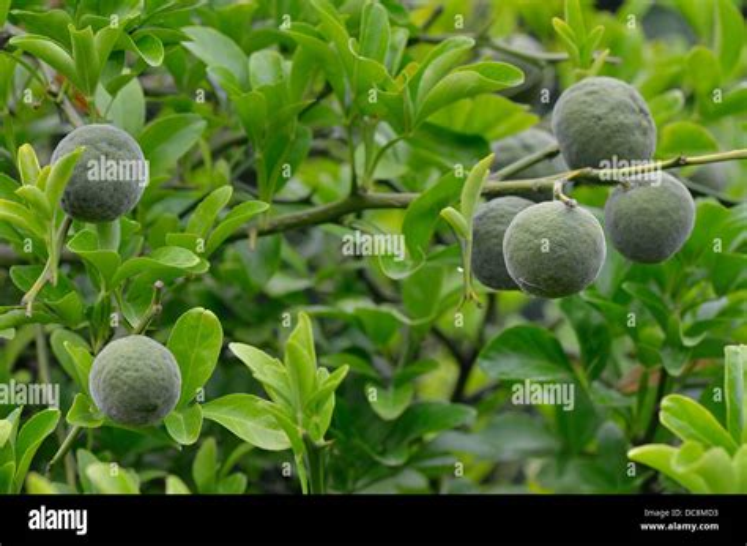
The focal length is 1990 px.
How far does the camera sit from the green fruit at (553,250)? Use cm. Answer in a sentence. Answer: The camera is separated from the green fruit at (553,250) by 74.4 cm.
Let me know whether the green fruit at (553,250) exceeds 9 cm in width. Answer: no
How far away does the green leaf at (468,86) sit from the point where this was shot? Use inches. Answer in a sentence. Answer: The green leaf at (468,86) has a depth from the camera of 31.9 in.
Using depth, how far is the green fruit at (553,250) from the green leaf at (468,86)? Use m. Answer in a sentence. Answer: distance from the green fruit at (553,250) to the green leaf at (468,86) is roughly 0.099 m
